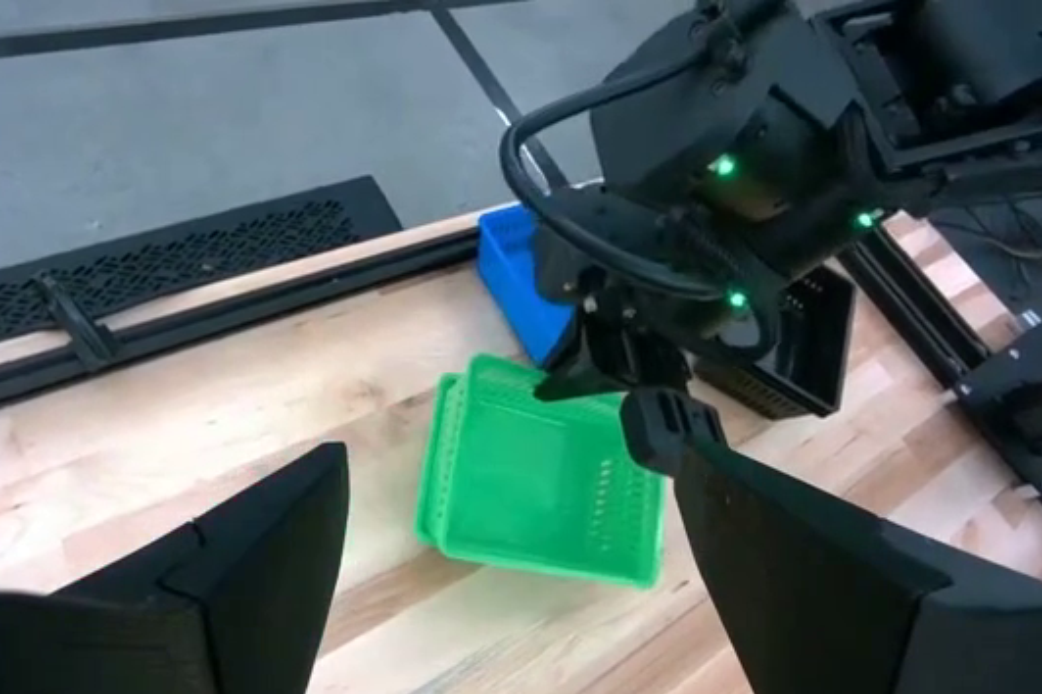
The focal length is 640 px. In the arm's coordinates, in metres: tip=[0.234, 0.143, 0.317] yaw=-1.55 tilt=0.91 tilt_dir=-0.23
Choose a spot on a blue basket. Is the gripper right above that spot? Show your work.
Blue basket: pixel (498, 263)
Where the gripper would land: (309, 652)
Offset right in the image ≈ 0.109 m
Offset up in the image ≈ 0.280 m
Image right, in the arm's axes = (cos(yaw), sin(yaw)) = (cos(-1.55), sin(-1.55)) = (0.021, -1.000)
Image up, in the arm's axes = (-sin(yaw), cos(yaw)) = (1.000, 0.021)
Move = offset right * image right + offset up * image up = 0.109 * (0.021, -1.000) + 0.280 * (1.000, 0.021) = (0.282, -0.103) m
New position = tip + move = (0.234, 0.143) + (0.282, -0.103) = (0.516, 0.040) m
Distance to move = sqrt(0.282^2 + (-0.103)^2) = 0.300 m
Lined up (within 0.02 m)? 0.300 >= 0.02, so no
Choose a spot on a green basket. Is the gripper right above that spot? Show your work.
Green basket: pixel (537, 496)
Where the gripper would land: (309, 652)
Offset right in the image ≈ 0.138 m
Offset up in the image ≈ 0.099 m
Image right, in the arm's axes = (cos(yaw), sin(yaw)) = (cos(-1.55), sin(-1.55)) = (0.021, -1.000)
Image up, in the arm's axes = (-sin(yaw), cos(yaw)) = (1.000, 0.021)
Move = offset right * image right + offset up * image up = 0.138 * (0.021, -1.000) + 0.099 * (1.000, 0.021) = (0.102, -0.136) m
New position = tip + move = (0.234, 0.143) + (0.102, -0.136) = (0.336, 0.007) m
Distance to move = sqrt(0.102^2 + (-0.136)^2) = 0.170 m
Lined up (within 0.02 m)? 0.170 >= 0.02, so no
